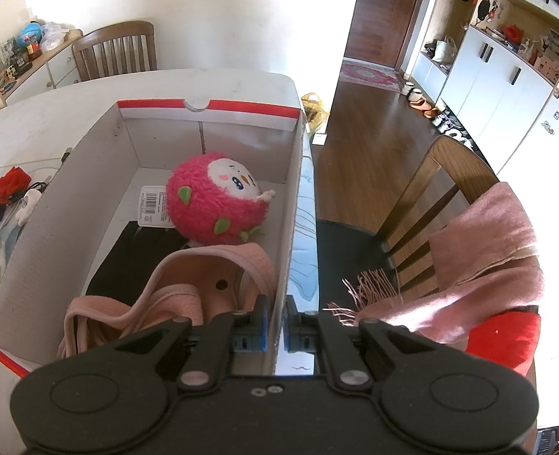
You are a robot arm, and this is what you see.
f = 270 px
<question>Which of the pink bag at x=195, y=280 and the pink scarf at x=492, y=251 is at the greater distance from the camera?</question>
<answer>The pink scarf is deeper.</answer>
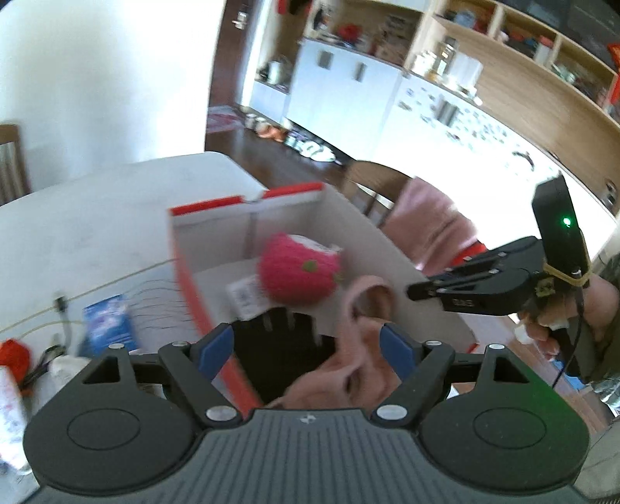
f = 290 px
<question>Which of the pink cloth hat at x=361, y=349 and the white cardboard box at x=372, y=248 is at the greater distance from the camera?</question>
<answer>The white cardboard box is deeper.</answer>
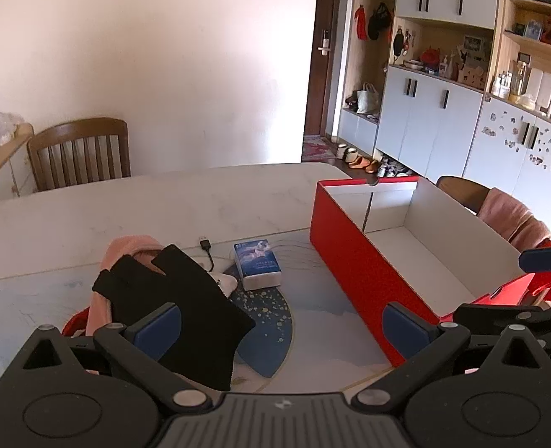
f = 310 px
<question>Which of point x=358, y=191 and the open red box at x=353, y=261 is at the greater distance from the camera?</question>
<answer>Point x=358, y=191 is deeper.</answer>
